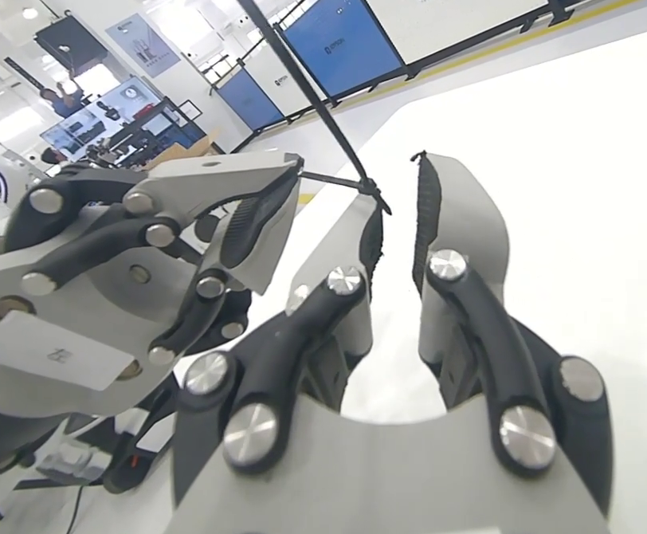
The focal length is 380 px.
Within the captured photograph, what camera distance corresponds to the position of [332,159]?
8.715 ft

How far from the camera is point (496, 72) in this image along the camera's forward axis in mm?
1836

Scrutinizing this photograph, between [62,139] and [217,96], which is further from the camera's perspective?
[217,96]

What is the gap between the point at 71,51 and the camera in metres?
4.047

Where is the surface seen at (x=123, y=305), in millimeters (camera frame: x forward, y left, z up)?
(142, 64, -10)

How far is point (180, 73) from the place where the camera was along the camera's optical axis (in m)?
4.296

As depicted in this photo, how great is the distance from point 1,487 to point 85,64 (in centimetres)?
519.2

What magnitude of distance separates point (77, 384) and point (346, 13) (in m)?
3.478

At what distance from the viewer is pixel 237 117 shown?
4.731 m

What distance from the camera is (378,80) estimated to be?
318.8 cm

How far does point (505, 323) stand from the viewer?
0.235ft

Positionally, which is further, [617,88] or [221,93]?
[221,93]

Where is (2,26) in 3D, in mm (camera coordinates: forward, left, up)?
(4437, 3623, 2795)

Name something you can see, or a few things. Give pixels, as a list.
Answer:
- zip tie (258, 13)

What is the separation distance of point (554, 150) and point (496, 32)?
101.85 inches

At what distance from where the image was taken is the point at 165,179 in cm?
12.1

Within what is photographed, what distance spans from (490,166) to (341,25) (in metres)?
3.317

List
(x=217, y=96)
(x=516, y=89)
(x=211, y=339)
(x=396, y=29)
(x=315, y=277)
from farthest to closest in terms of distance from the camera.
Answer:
(x=217, y=96) → (x=396, y=29) → (x=516, y=89) → (x=211, y=339) → (x=315, y=277)
